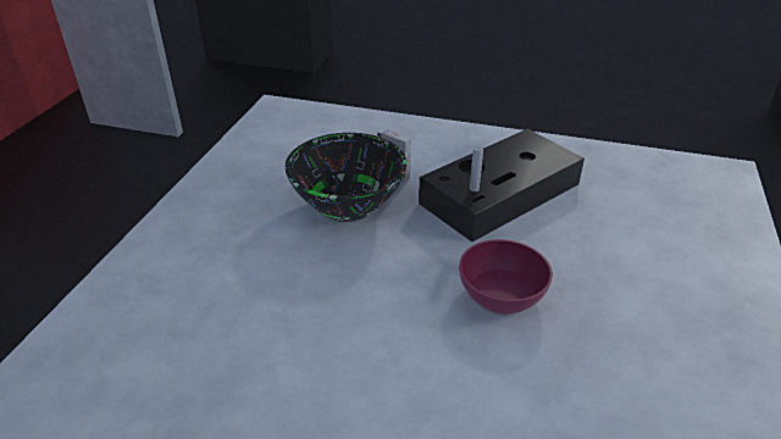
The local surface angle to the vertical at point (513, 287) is 90°.
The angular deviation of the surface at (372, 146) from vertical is 21°.
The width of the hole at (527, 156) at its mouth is 2.1 centimeters.
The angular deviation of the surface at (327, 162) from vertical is 33°.
